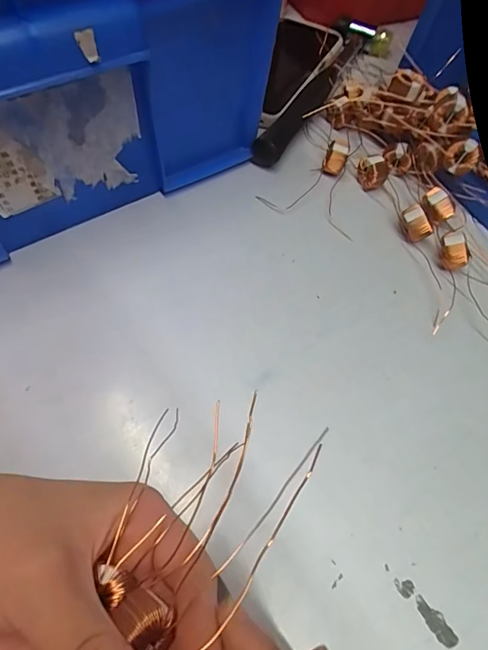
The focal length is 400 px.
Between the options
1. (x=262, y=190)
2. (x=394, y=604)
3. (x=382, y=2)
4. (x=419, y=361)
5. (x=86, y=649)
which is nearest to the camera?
(x=86, y=649)

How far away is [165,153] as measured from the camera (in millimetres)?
286

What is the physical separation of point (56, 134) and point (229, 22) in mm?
117

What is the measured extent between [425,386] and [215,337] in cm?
13.3

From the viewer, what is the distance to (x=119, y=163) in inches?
10.40

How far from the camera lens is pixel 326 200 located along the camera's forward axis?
0.31 m

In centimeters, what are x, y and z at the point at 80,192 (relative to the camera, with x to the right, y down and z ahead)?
(-10.8, -8.7, 26.5)

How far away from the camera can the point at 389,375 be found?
249 millimetres

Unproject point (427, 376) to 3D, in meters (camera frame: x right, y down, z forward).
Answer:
(0.114, 0.032, 0.250)

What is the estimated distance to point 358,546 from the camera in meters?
0.20

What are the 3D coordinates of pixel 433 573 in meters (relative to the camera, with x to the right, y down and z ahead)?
(0.093, 0.122, 0.199)

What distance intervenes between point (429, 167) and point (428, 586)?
0.28 metres

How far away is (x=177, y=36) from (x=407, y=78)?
0.18 meters

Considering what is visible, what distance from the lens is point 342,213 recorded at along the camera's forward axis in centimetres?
31.0

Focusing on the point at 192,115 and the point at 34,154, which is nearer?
the point at 34,154

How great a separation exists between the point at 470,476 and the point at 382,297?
0.12 m

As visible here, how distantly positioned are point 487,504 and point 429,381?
0.07 meters

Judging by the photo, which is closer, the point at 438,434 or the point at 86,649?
the point at 86,649

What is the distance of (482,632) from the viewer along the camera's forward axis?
0.19m

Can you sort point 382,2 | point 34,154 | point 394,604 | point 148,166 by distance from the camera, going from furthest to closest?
point 382,2 > point 148,166 > point 34,154 > point 394,604

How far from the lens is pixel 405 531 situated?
0.21m

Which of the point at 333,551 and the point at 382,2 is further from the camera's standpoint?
the point at 382,2

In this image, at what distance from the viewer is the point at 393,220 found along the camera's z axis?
0.32 metres
